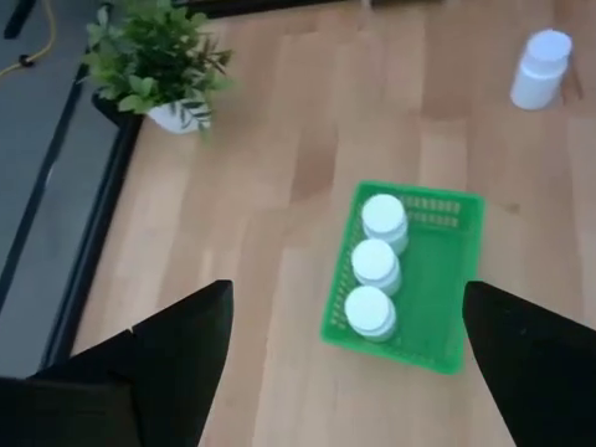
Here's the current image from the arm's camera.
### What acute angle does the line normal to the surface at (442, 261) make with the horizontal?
~88 deg

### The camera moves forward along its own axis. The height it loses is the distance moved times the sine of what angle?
~62 deg

